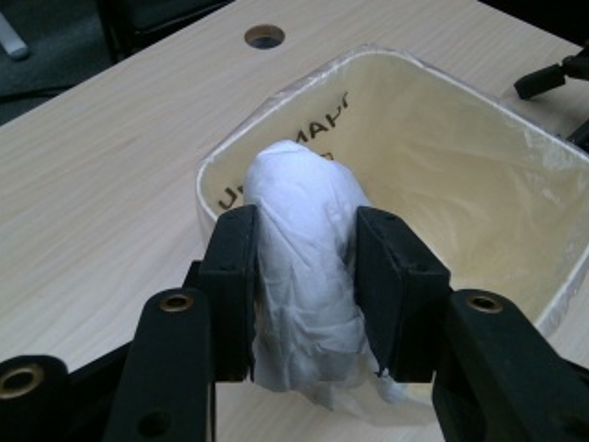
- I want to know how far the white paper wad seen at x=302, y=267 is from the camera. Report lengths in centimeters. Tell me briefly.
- About 10.2 cm from the camera.
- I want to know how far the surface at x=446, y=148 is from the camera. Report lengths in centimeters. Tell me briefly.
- About 25.7 cm from the camera.
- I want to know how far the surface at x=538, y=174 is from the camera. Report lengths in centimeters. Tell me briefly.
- About 22.2 cm from the camera.
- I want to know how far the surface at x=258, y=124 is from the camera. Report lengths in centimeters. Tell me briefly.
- About 21.1 cm from the camera.
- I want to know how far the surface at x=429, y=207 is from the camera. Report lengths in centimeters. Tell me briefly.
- About 30.1 cm from the camera.
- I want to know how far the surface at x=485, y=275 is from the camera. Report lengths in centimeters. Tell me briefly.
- About 28.4 cm from the camera.
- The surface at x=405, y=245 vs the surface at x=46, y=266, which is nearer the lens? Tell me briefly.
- The surface at x=405, y=245 is nearer.
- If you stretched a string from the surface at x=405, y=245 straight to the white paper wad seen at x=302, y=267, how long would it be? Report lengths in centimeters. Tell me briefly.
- It's about 2.8 cm.
